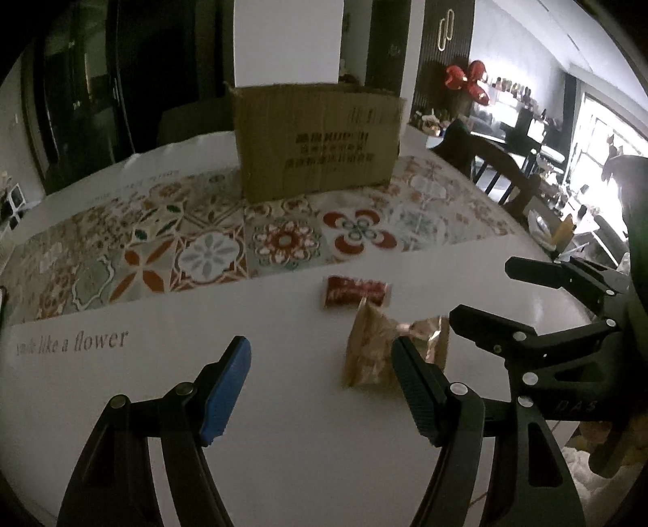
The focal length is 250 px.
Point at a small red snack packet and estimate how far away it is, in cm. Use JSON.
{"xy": [357, 291], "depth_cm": 21.1}
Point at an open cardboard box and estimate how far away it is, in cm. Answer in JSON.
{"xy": [318, 138], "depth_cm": 28.0}
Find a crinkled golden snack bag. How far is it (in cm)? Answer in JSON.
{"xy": [377, 351], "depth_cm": 17.2}
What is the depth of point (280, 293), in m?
0.23
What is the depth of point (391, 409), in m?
0.16
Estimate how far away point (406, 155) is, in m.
0.49
